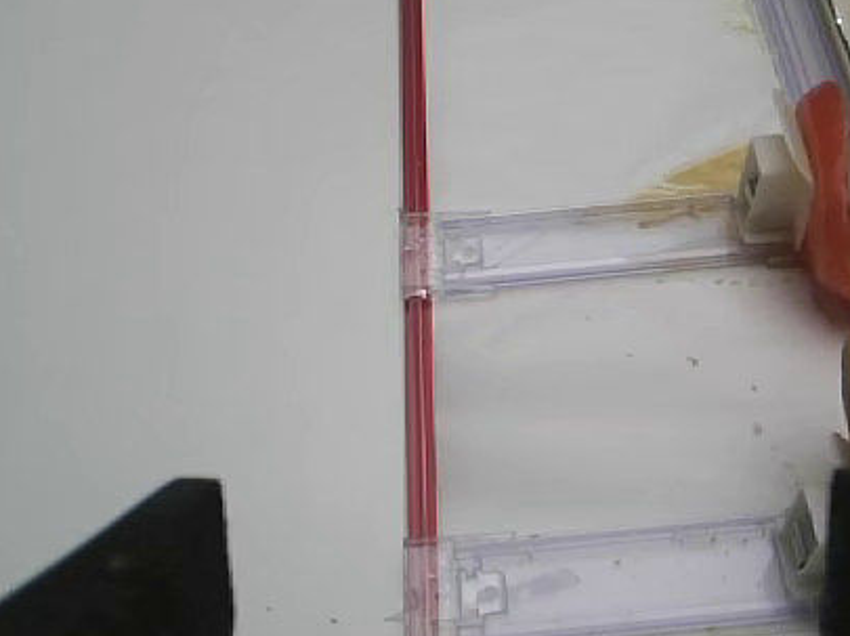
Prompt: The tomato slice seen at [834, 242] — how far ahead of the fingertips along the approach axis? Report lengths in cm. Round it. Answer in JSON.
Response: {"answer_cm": 24}

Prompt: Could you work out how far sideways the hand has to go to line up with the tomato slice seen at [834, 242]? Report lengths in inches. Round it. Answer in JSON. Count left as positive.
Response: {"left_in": -4}

